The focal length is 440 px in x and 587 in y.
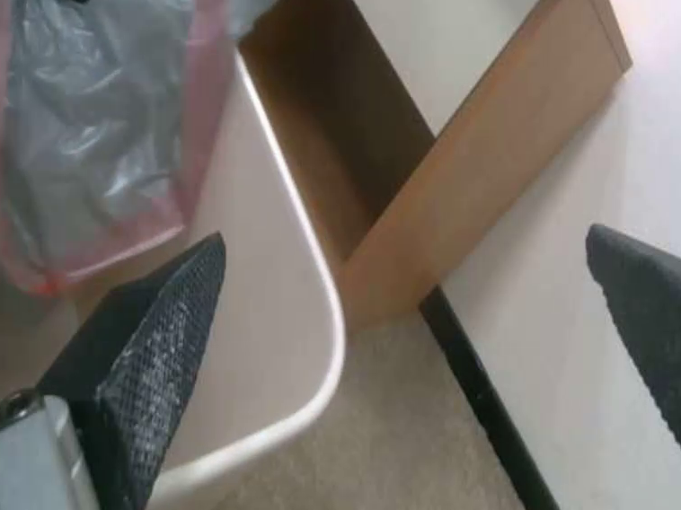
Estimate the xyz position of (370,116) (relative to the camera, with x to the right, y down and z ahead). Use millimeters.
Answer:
(57, -198, 817)

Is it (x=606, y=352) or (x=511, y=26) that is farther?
(x=606, y=352)

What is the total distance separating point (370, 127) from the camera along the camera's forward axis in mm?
818

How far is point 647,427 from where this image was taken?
596 millimetres

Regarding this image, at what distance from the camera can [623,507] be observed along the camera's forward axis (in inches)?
24.42

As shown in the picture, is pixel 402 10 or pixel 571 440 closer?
pixel 402 10

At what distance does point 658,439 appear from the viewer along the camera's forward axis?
1.926ft

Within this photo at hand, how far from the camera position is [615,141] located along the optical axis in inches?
23.26

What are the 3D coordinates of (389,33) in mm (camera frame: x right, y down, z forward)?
(50, -169, 435)

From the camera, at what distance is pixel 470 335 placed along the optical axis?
2.492 feet

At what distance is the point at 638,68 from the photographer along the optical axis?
56.6 cm

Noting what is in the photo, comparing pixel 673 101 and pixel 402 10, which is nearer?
pixel 402 10

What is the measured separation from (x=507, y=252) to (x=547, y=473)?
0.903 feet

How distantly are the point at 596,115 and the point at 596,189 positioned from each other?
0.267 feet

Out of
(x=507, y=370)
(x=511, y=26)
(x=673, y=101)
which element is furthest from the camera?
(x=507, y=370)

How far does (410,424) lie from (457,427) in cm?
11.1

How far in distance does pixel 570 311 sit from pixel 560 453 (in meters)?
0.174

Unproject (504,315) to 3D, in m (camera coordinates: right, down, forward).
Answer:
(0.275, 0.076, 0.718)

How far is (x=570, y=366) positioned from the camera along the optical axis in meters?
0.657

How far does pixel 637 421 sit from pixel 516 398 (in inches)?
6.89

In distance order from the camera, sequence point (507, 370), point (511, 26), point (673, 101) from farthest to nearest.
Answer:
1. point (507, 370)
2. point (673, 101)
3. point (511, 26)

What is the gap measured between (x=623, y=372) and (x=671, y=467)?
11.0 centimetres

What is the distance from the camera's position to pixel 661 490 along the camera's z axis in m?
0.590
